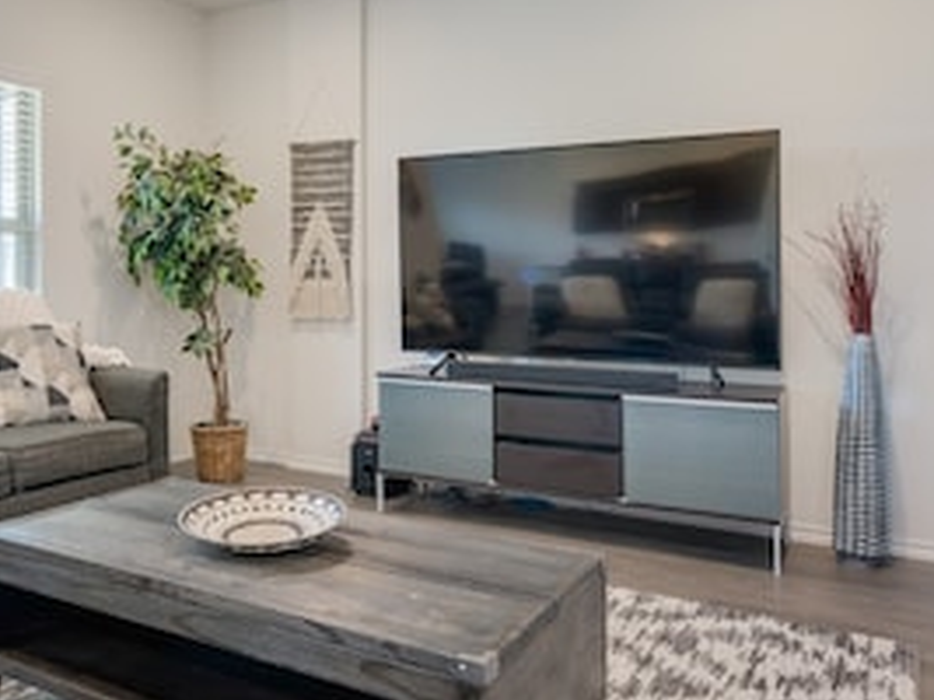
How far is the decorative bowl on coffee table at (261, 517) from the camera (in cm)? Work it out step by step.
Opposite edges: (177, 521), (343, 521)
Actual size ≈ 37.3 cm
Size in pixels = 343 − 177 = 166 px
Focal length ≈ 920 px
Distance = focal length × actual size ÷ size in pixels = 920 × 37.3 ÷ 166 = 206.7 cm
